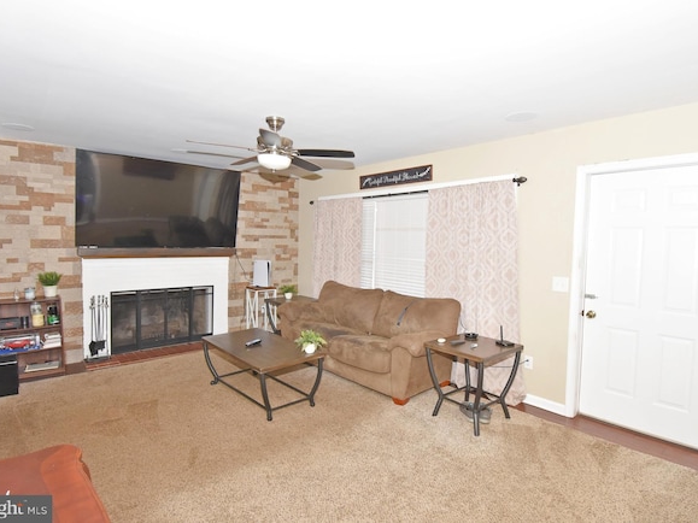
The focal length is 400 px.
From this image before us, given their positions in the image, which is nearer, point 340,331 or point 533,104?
point 533,104

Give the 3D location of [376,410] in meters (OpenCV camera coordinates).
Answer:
(0.25, 1.32, 3.56)

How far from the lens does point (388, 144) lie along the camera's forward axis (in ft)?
13.5

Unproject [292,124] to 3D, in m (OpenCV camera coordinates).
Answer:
(-0.49, -1.19, 3.48)

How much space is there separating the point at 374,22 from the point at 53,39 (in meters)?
1.66

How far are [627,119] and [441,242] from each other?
6.28ft

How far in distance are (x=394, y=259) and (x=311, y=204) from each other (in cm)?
187

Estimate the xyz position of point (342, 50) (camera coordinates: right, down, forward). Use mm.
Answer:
(-31, -1121, 2125)

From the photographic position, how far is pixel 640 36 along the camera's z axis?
193 centimetres

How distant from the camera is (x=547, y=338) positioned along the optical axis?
361 cm

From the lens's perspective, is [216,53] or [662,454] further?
[662,454]

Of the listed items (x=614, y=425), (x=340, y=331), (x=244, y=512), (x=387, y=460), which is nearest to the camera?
(x=244, y=512)

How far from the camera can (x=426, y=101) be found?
2.88 m

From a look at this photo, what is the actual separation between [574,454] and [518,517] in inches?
36.8

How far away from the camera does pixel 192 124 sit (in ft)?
11.7

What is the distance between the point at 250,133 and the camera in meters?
3.80

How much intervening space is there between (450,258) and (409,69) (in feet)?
7.57

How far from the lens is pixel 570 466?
2.69 meters

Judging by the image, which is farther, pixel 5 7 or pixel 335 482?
pixel 335 482

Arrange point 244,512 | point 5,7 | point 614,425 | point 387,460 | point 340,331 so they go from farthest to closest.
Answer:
point 340,331, point 614,425, point 387,460, point 244,512, point 5,7

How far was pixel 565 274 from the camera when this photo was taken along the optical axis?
3.48m

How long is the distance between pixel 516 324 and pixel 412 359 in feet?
3.42

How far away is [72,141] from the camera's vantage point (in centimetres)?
431
